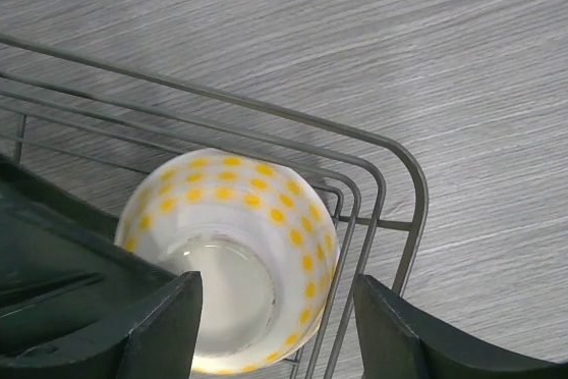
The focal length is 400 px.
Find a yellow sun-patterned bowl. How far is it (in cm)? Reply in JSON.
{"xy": [235, 219], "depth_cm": 16.4}
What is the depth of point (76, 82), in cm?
24.7
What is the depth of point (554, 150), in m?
0.240
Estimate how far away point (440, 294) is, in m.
0.254
